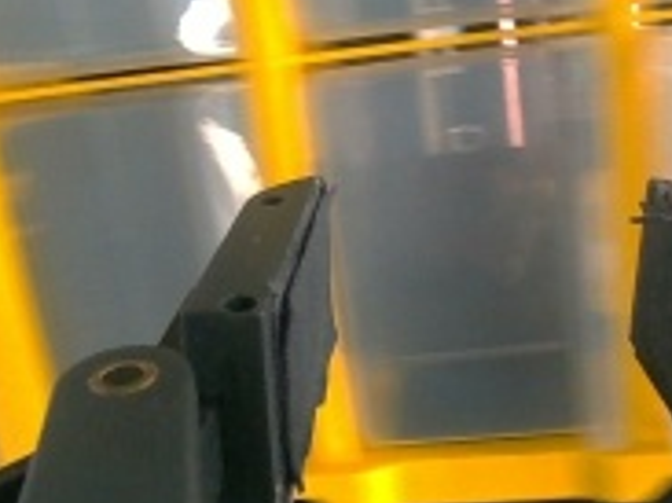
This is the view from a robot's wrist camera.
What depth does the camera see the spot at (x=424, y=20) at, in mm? The spot at (x=424, y=20) sits about 209 millimetres away.
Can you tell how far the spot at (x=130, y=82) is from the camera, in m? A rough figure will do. That's 0.23 metres.
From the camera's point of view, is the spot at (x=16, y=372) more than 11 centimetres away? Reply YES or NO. YES
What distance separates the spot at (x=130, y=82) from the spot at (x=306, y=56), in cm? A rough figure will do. ~5 centimetres
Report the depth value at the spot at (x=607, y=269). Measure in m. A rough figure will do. Roughly 0.22 metres.
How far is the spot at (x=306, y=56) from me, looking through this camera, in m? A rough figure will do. The depth is 0.22 metres.
